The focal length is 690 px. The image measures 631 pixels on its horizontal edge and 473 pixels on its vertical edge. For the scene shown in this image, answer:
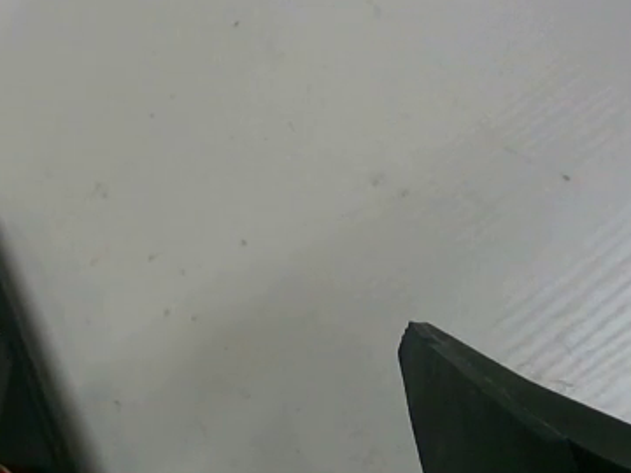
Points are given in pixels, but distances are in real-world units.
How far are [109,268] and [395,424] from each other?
0.508 feet

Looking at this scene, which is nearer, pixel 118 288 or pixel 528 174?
pixel 528 174

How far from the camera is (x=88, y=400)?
0.966 ft

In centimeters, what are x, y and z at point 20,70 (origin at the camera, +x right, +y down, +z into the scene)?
(-18.2, -10.3, 40.8)

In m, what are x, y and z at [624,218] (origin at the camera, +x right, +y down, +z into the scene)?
(0.099, -0.006, 0.235)

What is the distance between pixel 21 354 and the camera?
0.956ft

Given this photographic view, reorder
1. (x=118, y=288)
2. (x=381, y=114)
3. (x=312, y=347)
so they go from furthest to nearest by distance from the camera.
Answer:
(x=118, y=288)
(x=381, y=114)
(x=312, y=347)

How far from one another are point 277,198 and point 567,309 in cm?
12.1

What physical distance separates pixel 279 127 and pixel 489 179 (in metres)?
0.096

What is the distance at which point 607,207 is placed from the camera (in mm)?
239

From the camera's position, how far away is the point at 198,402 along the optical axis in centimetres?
27.3

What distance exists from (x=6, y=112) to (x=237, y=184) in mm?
185

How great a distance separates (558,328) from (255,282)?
11.5 centimetres

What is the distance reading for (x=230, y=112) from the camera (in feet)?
1.056

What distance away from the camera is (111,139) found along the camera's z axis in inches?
13.78

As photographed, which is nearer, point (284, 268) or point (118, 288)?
point (284, 268)

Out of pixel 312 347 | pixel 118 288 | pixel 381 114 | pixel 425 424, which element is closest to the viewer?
pixel 425 424

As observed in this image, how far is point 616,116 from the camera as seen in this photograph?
0.817 ft

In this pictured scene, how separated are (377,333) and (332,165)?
2.94 inches

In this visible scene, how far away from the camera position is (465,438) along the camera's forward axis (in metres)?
0.112

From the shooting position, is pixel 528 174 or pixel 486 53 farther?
pixel 486 53

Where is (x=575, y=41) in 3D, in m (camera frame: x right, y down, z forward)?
(0.094, -0.071, 0.266)

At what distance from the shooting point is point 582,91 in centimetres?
25.7
